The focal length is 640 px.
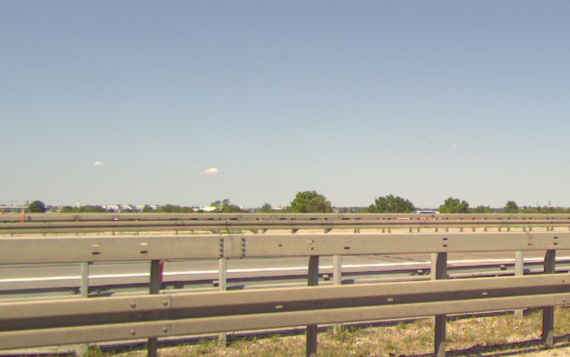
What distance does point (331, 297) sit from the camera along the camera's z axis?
5.45 m

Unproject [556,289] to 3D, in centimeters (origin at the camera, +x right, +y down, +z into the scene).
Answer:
(272, 108, 606)

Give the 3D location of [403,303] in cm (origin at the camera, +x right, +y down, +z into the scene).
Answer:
(105, 105, 556)

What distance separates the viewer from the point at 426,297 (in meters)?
5.65

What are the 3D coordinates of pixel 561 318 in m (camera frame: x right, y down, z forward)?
(3.44, 1.68, 7.52)

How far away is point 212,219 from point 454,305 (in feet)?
59.6

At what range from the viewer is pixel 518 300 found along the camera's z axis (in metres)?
5.91

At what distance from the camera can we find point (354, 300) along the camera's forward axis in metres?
5.49

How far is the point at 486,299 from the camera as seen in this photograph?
5.79m

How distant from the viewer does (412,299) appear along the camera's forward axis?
221 inches

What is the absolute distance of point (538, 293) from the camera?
5.97 metres

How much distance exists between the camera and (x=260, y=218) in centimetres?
2385

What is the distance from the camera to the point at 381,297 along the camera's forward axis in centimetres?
561
